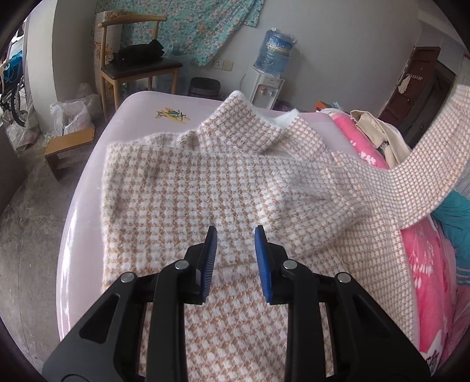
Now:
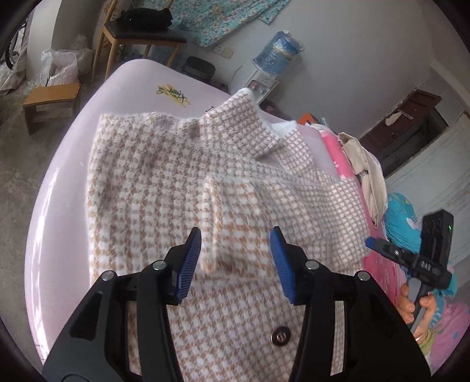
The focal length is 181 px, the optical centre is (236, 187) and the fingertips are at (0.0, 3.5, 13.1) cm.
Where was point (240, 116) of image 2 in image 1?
[235, 118]
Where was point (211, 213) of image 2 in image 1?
[215, 209]
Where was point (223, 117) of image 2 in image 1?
[217, 122]
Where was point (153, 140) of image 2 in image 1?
[152, 155]
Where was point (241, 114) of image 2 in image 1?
[235, 115]
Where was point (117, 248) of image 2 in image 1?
[125, 246]
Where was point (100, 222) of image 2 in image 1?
[112, 227]
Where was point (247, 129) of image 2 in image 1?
[245, 127]
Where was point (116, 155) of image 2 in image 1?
[123, 174]
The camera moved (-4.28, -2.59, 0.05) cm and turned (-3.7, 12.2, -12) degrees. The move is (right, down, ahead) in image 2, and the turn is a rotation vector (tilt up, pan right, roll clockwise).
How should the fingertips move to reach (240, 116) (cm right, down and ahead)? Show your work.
In image 1: (235, 118)
Lens distortion: small
Corrected for the turn = (235, 118) rotated by (3.7, -12.2, 12) degrees = (212, 100)
Parallax in x = 212 - 240 = -28 px
Pixels from centre = 212 - 236 = -24 px
Depth = (focal length * move right - pixels from centre * move ahead) / parallax = (181 * (-4.28) - (-24) * 0.05) / (-28) = (-774.68 - (-1.2)) / (-28) = -773.48 / (-28) = 27.6 cm
Right of the camera: about 0.7 cm
Down from the camera: about -11.4 cm
From the fingertips = (right, down, depth) - fingertips = (0.7, -11.4, 27.6) - (0.0, 3.5, 13.1) = (0.7, -14.9, 14.5) cm
Between the fingers? no
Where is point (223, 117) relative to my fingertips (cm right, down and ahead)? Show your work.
In image 1: (217, 122)
Lens distortion: small
Corrected for the turn = (217, 122) rotated by (3.7, -12.2, 12) degrees = (192, 99)
Parallax in x = 192 - 223 = -31 px
Pixels from centre = 192 - 236 = -44 px
Depth = (focal length * move right - pixels from centre * move ahead) / parallax = (181 * (-4.28) - (-44) * 0.05) / (-31) = (-774.68 - (-2.2)) / (-31) = -772.48 / (-31) = 24.9 cm
Right of the camera: about -1.9 cm
Down from the camera: about -10.1 cm
From the fingertips = (right, down, depth) - fingertips = (-1.9, -10.1, 24.9) - (0.0, 3.5, 13.1) = (-1.9, -13.6, 11.8) cm
Between the fingers? no
